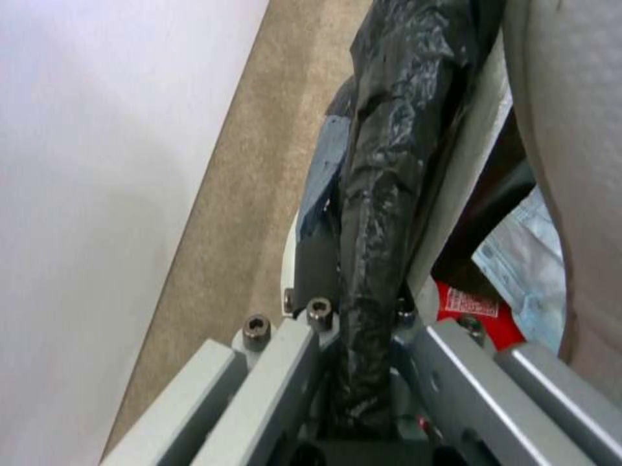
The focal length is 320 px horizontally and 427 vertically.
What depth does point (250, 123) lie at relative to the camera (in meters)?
0.656

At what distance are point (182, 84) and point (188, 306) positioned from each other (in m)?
0.255

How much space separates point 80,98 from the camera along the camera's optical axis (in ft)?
0.956

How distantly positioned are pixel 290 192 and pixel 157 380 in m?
0.319

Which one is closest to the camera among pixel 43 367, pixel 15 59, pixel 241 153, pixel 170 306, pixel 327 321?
pixel 327 321

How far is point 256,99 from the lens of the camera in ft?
2.237

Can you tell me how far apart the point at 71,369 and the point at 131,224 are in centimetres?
13.7

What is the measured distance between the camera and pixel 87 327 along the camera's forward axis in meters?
0.355

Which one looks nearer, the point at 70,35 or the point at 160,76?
the point at 70,35

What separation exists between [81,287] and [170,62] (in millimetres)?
237

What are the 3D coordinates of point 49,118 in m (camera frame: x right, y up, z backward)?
(-0.219, 0.071, -0.265)

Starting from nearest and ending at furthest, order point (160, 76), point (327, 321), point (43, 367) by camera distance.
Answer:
point (327, 321) < point (43, 367) < point (160, 76)

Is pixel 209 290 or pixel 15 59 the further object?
pixel 209 290

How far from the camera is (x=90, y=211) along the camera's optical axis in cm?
32.6

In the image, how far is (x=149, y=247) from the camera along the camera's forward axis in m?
0.450

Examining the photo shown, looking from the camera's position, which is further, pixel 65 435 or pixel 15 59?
pixel 65 435

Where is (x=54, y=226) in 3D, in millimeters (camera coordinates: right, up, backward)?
(-232, 4, -287)

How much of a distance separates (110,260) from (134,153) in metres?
0.099

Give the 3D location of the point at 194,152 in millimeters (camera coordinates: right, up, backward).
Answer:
(-196, 101, -535)

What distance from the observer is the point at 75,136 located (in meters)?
0.293

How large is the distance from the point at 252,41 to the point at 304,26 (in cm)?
14.4

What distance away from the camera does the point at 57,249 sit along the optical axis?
29.5cm

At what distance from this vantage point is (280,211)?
58.3 cm
